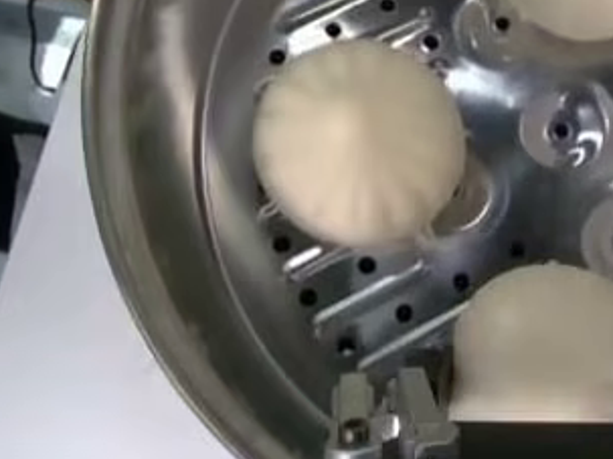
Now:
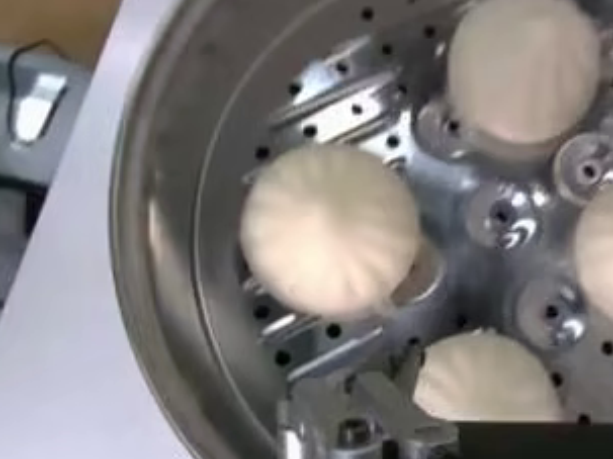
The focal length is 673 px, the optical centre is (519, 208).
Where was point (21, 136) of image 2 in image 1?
[46, 82]
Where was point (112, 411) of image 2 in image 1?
[132, 359]
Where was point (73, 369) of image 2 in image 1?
[89, 314]
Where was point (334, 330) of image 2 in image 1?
[367, 265]
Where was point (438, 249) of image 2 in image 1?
[486, 171]
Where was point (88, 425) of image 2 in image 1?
[107, 374]
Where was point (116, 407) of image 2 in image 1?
[136, 355]
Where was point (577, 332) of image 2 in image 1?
out of view
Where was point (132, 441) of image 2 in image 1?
[155, 391]
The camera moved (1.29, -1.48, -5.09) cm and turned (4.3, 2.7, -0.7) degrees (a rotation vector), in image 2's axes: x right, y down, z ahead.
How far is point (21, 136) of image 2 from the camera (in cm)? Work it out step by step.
In image 1: (46, 82)
Lens distortion: too large to triangulate
Estimated depth ≈ 100.4 cm
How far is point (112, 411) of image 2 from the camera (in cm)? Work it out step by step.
In image 1: (132, 359)
Lens distortion: small
Without the rotation = (132, 359) rotated by (-4.3, -2.7, 0.7) degrees = (78, 413)
Disparity in x = 78 - 112 = -34 px
Pixels from centre = 78 - 519 = -441 px
Depth = (focal length * move right - pixels from centre * move ahead) / disparity = (673 * 1.29 - (-441) * (-5.09)) / (-34) = (868.17 - 2244.69) / (-34) = -1376.52 / (-34) = 40.5 cm
